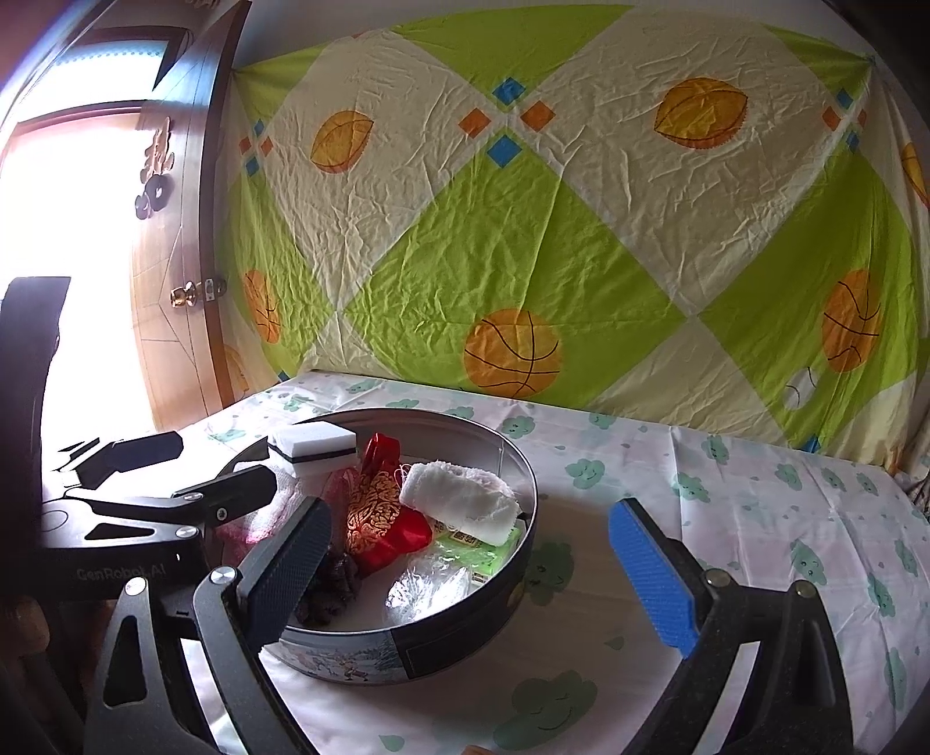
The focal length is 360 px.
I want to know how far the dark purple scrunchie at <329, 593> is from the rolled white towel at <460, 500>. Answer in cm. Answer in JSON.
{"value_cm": 10.8}
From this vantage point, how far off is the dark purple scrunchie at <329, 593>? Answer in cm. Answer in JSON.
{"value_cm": 19.3}
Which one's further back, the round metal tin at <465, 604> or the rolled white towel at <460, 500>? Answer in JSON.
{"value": "rolled white towel"}
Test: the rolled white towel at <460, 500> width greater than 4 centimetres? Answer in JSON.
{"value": true}
